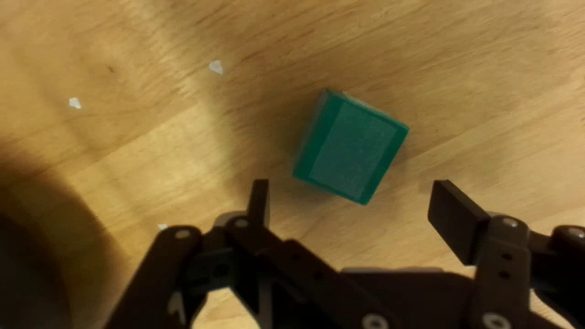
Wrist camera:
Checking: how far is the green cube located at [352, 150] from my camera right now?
142 millimetres

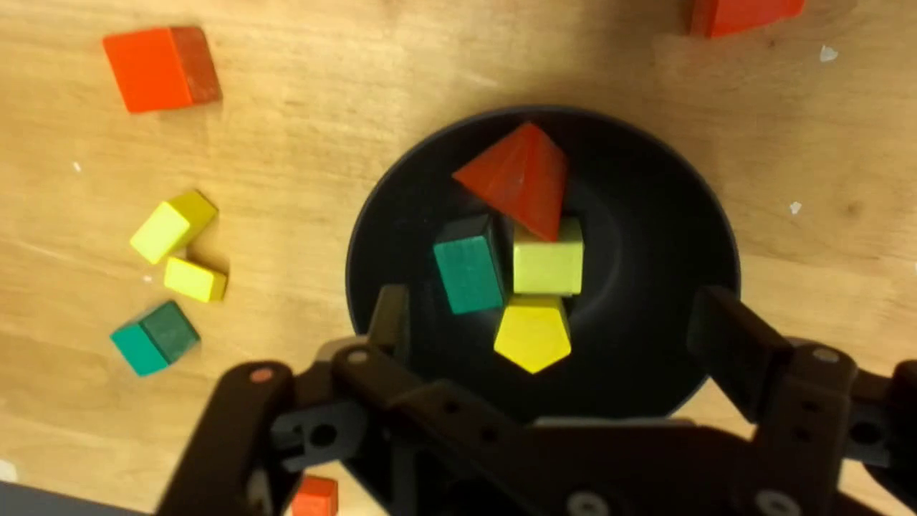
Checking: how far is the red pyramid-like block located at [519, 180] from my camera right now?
231 millimetres

